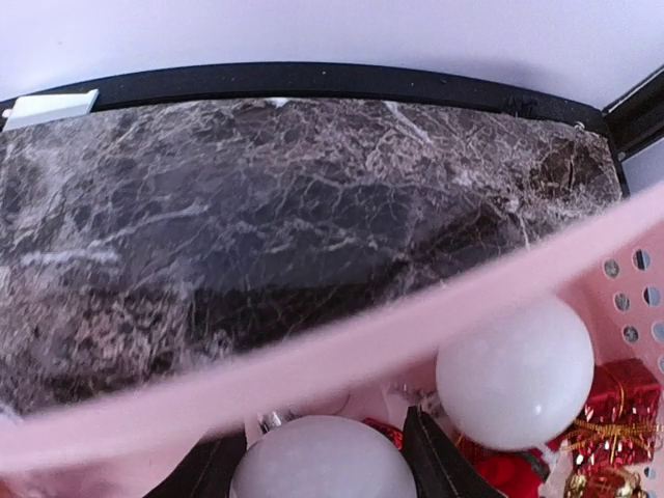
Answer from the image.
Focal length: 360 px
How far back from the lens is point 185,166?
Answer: ~124 mm
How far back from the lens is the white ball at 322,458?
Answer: ~69 mm
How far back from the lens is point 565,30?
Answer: ~132 mm
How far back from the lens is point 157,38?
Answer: ~135 mm
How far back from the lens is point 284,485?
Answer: ~66 mm
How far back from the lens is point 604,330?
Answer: ~116 mm
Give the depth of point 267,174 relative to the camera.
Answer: ~127 mm
